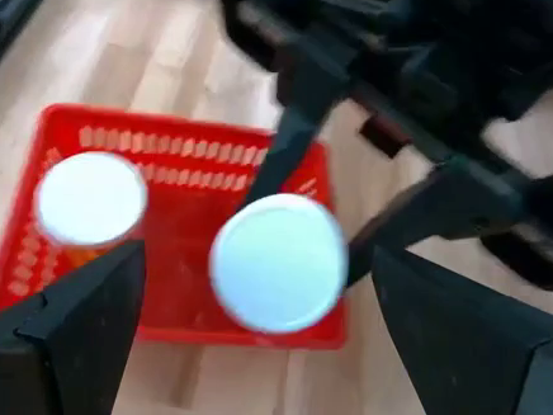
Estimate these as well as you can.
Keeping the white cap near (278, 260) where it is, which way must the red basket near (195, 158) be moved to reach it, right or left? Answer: Right
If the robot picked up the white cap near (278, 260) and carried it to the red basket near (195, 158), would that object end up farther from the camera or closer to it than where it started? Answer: Farther
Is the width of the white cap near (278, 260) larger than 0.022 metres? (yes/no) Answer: Yes
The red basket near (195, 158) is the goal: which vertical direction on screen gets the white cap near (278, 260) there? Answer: Up
